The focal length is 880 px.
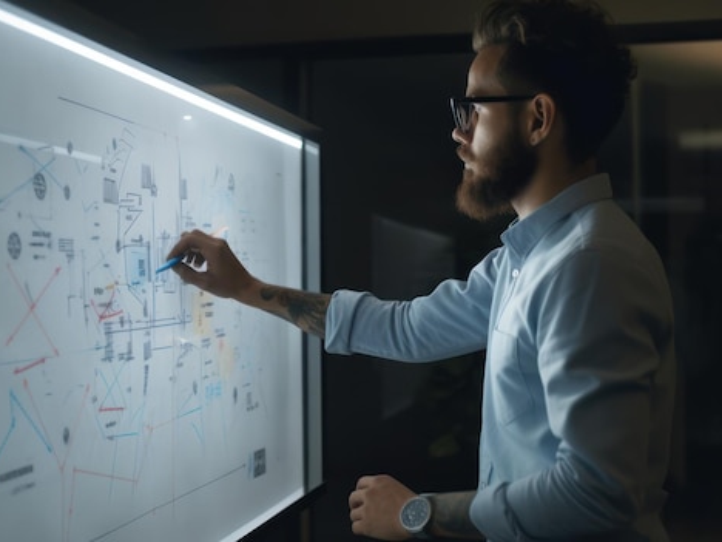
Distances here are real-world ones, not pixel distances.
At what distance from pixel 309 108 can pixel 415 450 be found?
3.94ft

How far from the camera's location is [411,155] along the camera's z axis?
2.91 metres

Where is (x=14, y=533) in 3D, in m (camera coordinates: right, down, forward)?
(-0.46, 0.35, 1.17)

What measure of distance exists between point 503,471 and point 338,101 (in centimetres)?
179

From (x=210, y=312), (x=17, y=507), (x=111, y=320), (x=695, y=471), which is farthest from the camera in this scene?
(x=695, y=471)

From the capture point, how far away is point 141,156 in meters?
1.50

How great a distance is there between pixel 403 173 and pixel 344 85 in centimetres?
36

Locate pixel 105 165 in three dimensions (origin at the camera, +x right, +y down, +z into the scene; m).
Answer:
(-0.40, -0.16, 1.39)

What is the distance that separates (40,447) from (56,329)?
164 millimetres

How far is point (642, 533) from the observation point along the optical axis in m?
1.38

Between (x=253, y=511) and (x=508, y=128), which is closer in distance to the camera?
(x=508, y=128)

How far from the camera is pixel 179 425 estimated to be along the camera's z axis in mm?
1626

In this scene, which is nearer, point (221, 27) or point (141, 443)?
point (141, 443)

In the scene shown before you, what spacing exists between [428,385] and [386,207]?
61cm

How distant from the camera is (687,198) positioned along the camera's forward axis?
2.78 meters

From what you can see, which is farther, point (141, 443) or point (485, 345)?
point (485, 345)

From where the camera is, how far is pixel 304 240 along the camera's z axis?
2.30 meters

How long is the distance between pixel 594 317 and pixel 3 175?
2.65ft

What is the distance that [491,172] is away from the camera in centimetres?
151

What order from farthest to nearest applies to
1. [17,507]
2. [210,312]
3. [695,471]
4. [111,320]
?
1. [695,471]
2. [210,312]
3. [111,320]
4. [17,507]

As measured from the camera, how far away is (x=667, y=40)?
8.86 feet

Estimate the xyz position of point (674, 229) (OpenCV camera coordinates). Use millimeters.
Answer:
(993, -132, 2784)

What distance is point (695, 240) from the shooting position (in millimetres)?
2776
